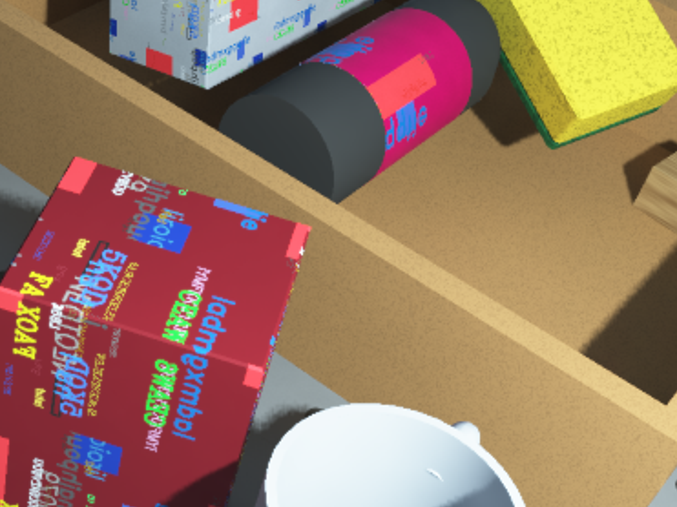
Query: How far from the camera would you say the sponge @ x=573, y=26 is in centimeters?
Result: ~61.1 cm
Query: How far from the camera would you say pixel x=665, y=436 is in centimeters?
Result: ~44.0 cm
Query: How far from the camera would you say the bottle @ x=371, y=93 is in centimeters?
Result: ~53.7 cm
Query: How far from the camera would you say the box @ x=126, y=387 is in centimeters?
Result: ~34.5 cm
Query: How far from the camera would you say pixel x=331, y=500 is in centimeters?
Result: ~39.4 cm
Query: How far from the camera would you say pixel x=564, y=126 is in centimeters?
Result: ~60.5 cm
